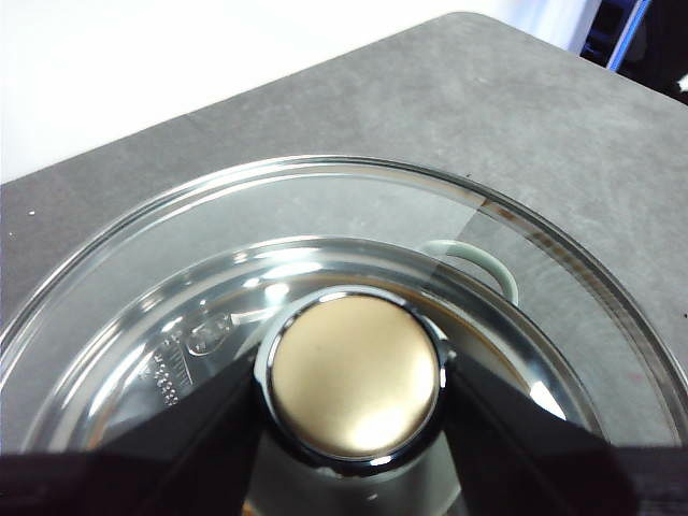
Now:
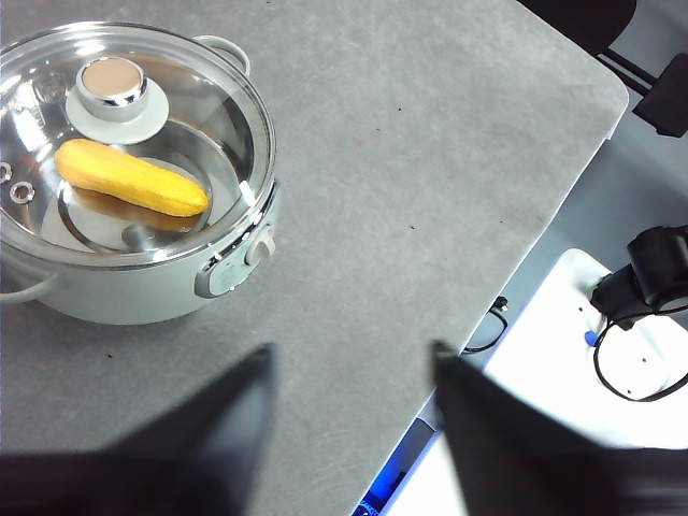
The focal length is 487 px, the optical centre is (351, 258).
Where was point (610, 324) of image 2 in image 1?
out of view
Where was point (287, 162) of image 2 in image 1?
hidden
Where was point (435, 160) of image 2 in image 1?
out of view
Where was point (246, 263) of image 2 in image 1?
out of view
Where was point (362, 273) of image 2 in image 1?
out of view
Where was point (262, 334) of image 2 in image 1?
out of view
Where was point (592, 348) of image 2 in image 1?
out of view
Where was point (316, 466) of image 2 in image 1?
out of view
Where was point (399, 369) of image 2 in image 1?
out of view
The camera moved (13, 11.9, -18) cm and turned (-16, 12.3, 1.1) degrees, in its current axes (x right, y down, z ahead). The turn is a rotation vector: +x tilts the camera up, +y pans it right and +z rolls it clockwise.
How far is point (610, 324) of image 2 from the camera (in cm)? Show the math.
Same point in image 1: out of view, so can't triangulate
Depth by eye ≈ 62.0 cm
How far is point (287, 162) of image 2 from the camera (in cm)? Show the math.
Same point in image 1: hidden, so can't triangulate
Depth by eye ≈ 58.3 cm
